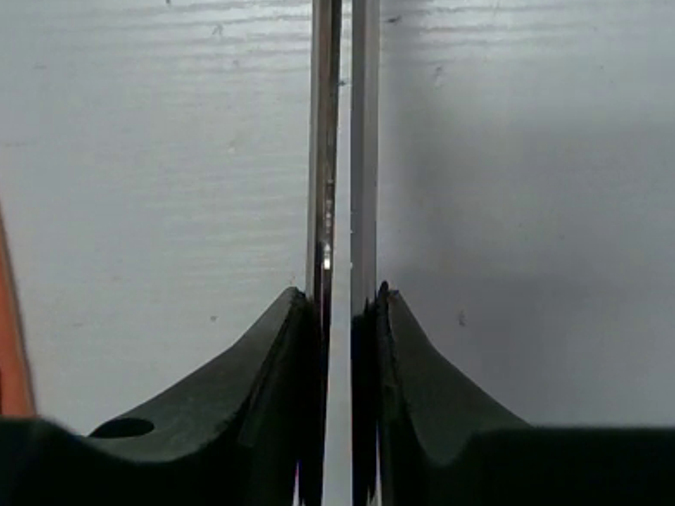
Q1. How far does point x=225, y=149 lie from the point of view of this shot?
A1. 0.190 m

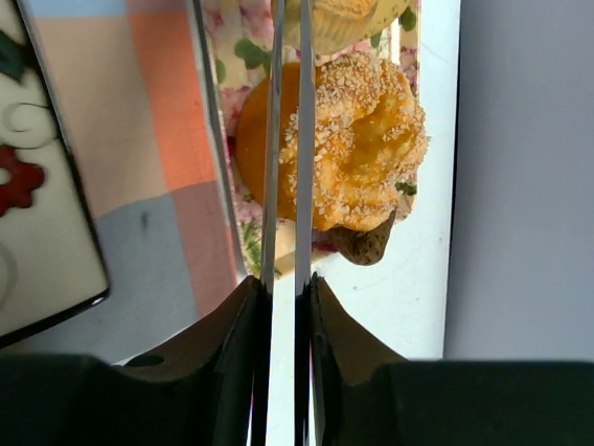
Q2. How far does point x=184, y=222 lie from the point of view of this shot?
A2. 0.279 m

